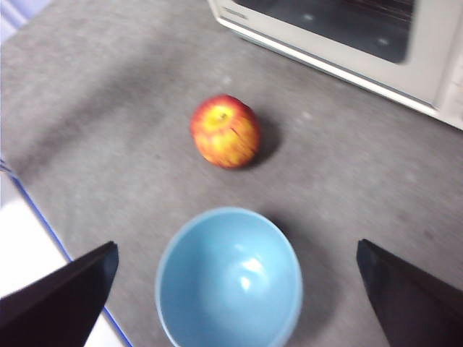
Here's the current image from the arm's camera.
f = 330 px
[request] The blue bowl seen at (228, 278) is the target. How far do I shift sideways and vertically to align? Report lengths in inches. Round it.
[reply] left by 0 / down by 5
[request] Is the apple on the left or right of the gripper as seen in the photo?
[reply] left
[request] How far does the hand have to reach forward to get level with the apple? Report lengths in inches. Round it. Number only.
[reply] 8
[request] how far till the fingertips are even with the blue bowl
Report lengths in inches. Round it. Number only.
[reply] 6
